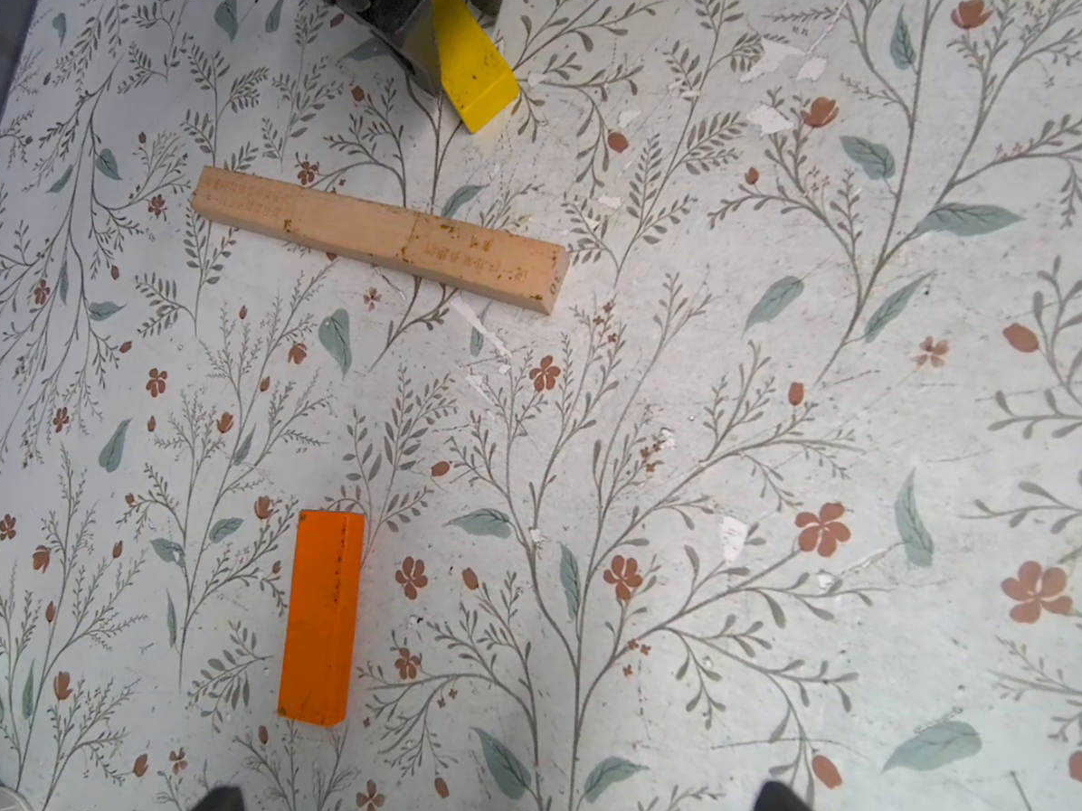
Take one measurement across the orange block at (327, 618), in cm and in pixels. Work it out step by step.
Real size ~ 3.2 cm
Endpoints: (289, 614), (356, 621)
Size in the image = sqrt((356 - 289)**2 + (621 - 614)**2) = 67 px
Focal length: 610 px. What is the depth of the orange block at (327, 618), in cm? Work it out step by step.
Depth = focal length * real size / size in the image = 610 * 3.2 / 67 = 29.1 cm
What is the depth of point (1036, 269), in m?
0.206
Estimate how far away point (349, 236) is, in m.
0.297
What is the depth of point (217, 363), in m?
0.337
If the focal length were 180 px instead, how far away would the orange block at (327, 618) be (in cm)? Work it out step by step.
Depth = focal length * real size / size in the image = 180 * 3.2 / 67 = 8.6 cm
